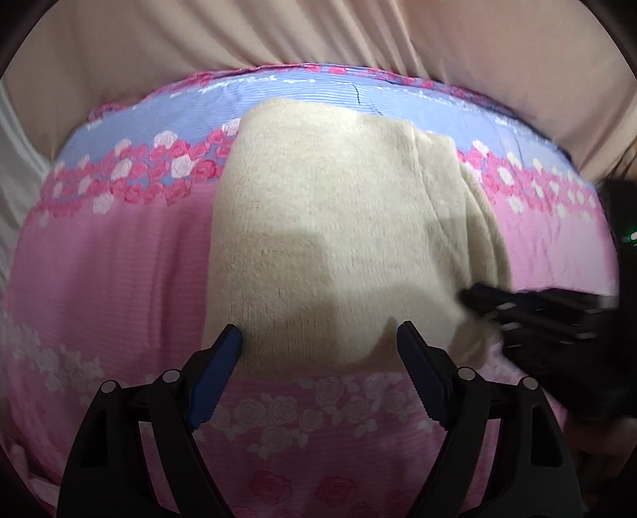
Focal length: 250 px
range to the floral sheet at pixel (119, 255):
0.197 m
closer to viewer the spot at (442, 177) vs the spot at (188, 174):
the spot at (442, 177)
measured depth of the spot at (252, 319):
0.119 m
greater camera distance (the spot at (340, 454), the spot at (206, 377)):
the spot at (340, 454)
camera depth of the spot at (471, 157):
0.297 m
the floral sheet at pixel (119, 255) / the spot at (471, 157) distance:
0.480 m
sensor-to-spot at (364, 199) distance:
0.158 m
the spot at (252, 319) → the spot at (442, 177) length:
0.179 m
